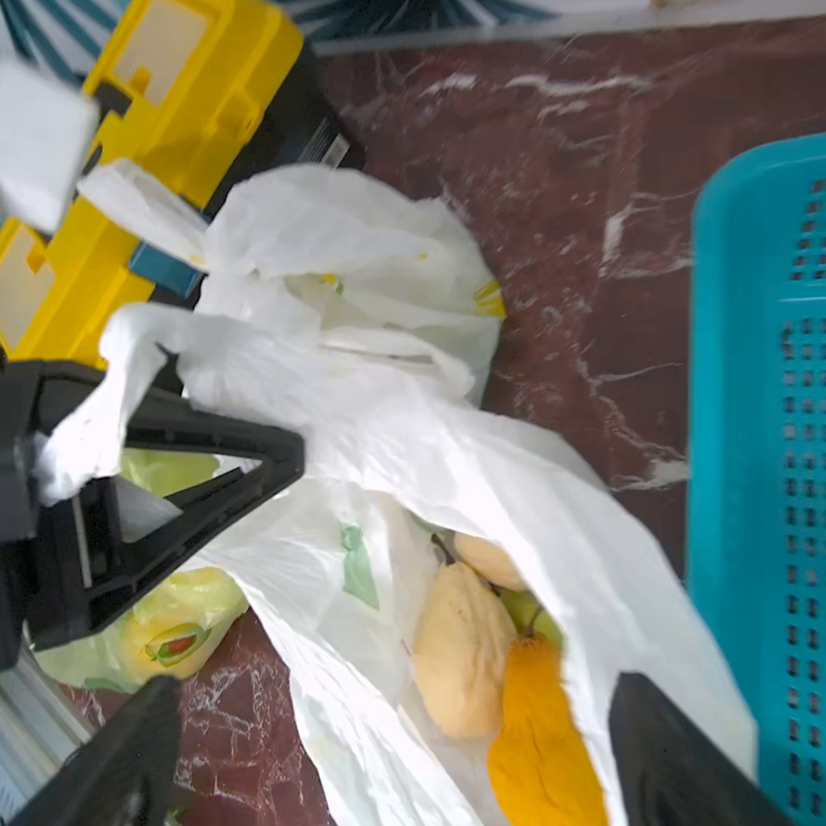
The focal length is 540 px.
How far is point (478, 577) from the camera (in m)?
0.281
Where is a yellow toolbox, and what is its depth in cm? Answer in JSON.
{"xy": [170, 131], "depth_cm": 39.0}
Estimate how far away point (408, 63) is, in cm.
53.4
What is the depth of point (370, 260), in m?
0.325
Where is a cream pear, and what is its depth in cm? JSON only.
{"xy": [460, 661], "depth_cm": 25.3}
